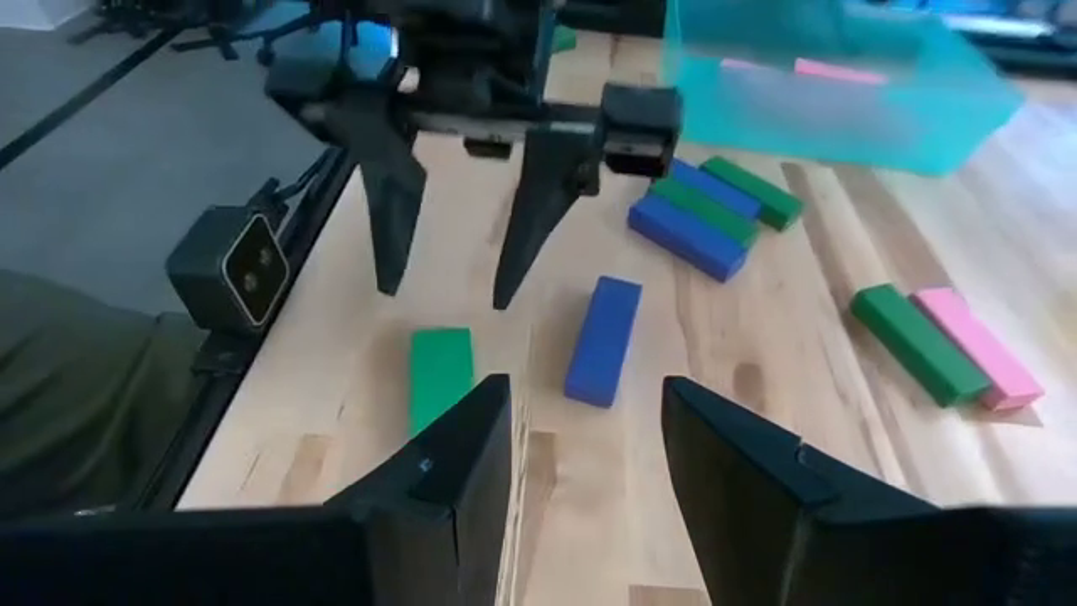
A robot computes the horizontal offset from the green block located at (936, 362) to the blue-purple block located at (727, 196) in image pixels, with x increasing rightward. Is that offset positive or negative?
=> negative
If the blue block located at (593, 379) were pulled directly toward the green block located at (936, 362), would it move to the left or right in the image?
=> right
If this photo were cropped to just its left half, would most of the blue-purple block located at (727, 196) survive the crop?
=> no
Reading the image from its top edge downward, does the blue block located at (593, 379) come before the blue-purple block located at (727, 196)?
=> no
